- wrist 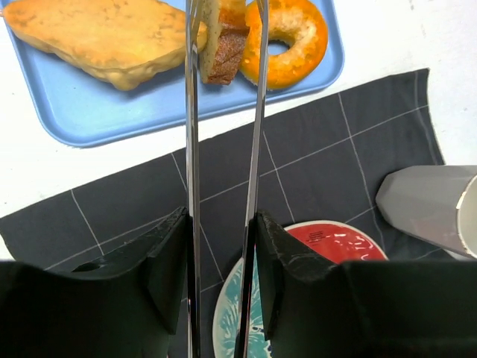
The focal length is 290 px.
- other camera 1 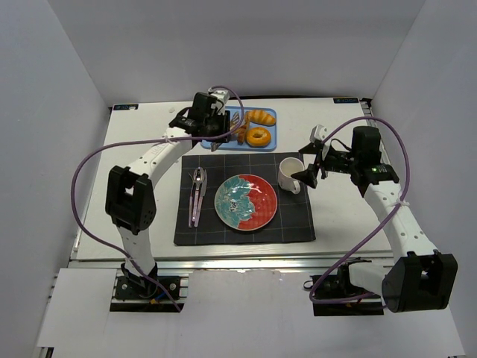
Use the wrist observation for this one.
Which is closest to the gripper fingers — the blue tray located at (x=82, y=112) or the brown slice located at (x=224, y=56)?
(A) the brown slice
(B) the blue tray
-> A
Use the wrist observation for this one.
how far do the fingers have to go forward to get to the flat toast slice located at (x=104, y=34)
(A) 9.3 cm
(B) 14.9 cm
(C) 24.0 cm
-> B
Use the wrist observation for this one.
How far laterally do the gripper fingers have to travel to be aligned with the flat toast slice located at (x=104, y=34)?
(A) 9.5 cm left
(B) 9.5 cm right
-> A
